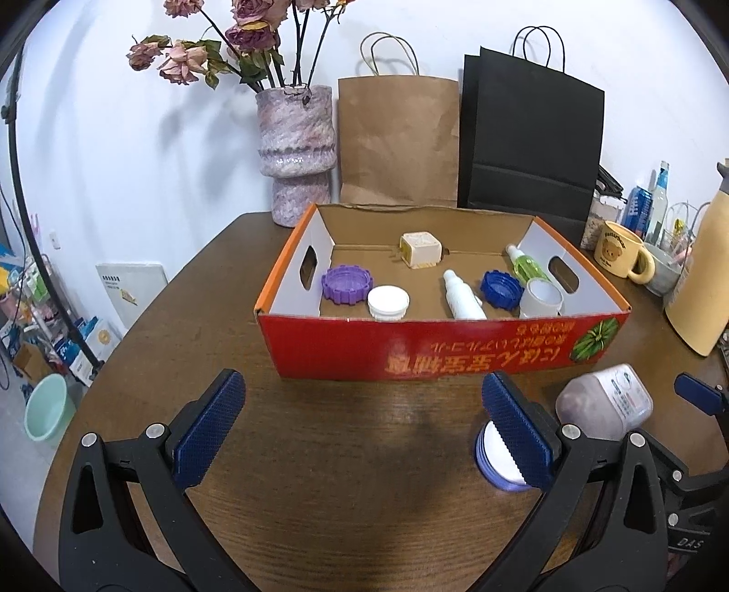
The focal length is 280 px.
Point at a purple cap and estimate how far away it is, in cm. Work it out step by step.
Pixel: (347, 284)
Edges: (322, 285), (372, 285)
Size in pixels = 372 - 322 = 50 px
Real size ≈ 5.2 cm
Depth = focal length · real size / size in pixels = 280 · 5.2 / 50 = 29.1 cm
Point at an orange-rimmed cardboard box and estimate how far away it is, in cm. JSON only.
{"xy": [315, 338], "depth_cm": 18.2}
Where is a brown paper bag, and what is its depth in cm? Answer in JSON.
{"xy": [398, 124], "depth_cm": 39.6}
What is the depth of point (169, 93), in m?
0.402
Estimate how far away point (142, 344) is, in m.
0.233
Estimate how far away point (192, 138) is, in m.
0.471
